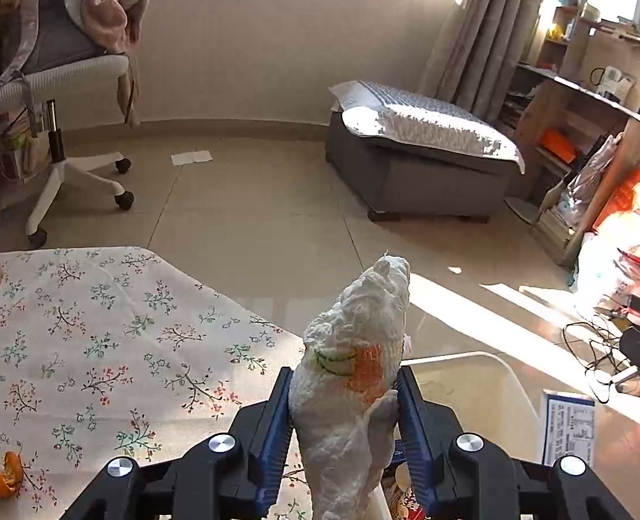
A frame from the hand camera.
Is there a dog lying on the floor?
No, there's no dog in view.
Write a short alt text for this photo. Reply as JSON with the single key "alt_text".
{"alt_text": "A black gripper holds a crumpled white plastic bag beside a floral cloth in a sunlit room with a tiled floor."}
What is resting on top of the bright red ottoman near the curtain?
The ottoman is dark grey, not red; a patterned cushion or cloth is on it.
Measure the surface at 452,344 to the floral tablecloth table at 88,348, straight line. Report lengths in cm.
73.2 cm
